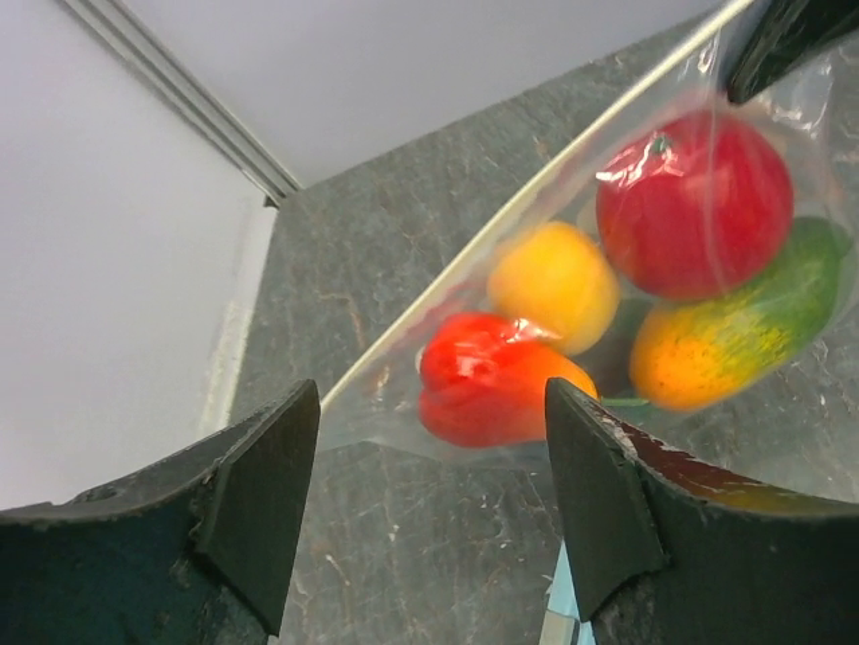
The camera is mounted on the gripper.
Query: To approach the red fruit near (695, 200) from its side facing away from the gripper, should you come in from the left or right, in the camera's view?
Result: right
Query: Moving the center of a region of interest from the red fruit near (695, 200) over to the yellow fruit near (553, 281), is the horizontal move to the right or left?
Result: left
